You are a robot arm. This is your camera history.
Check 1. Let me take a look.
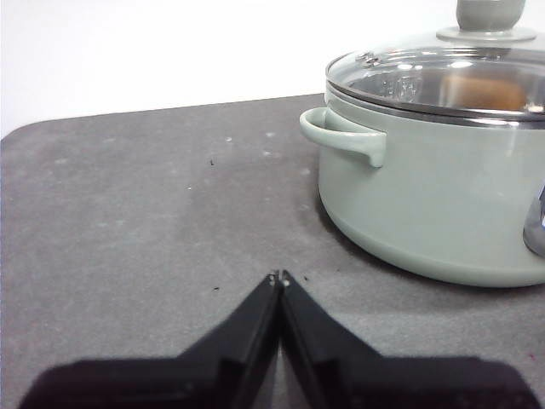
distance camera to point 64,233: 380 millimeters.
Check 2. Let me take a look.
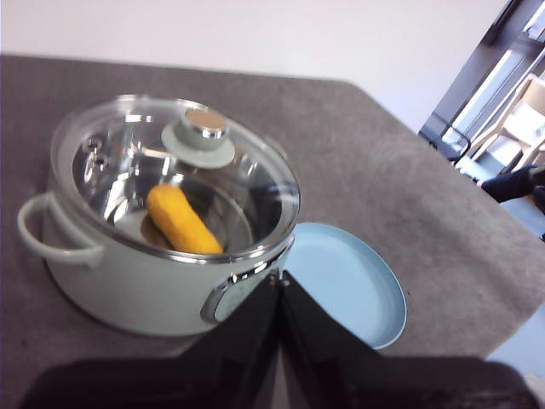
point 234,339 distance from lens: 86 millimeters.
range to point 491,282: 681 millimeters.
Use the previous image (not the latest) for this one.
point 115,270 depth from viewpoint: 330 millimeters.
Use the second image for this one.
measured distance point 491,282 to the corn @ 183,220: 562 millimeters.
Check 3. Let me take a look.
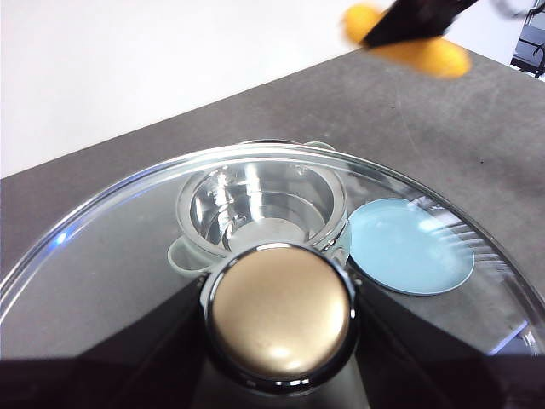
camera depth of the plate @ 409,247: 613 millimeters.
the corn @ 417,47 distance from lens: 356 millimeters.
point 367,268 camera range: 591 millimeters.
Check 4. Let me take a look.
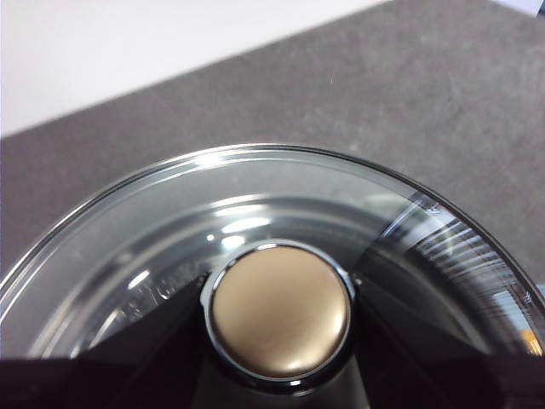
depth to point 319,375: 91 millimeters.
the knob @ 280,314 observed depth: 98 millimeters.
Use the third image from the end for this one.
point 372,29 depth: 1090 millimeters.
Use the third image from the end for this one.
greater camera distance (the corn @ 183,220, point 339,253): Point 339,253.
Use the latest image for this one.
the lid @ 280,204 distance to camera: 182 millimeters.
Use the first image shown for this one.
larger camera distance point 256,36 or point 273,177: Point 256,36.
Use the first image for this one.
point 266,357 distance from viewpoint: 101 millimeters.
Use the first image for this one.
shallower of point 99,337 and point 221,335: Point 221,335.
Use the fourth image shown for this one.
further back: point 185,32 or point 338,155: Point 185,32.
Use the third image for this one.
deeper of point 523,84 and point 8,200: Point 523,84.
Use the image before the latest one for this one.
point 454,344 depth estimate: 84 millimeters.
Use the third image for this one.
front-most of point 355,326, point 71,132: Point 355,326.
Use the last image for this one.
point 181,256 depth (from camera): 173 millimeters.
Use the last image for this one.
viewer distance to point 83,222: 167 millimeters.
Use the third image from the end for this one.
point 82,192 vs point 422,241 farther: Point 422,241.
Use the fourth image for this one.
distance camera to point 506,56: 630 millimeters.
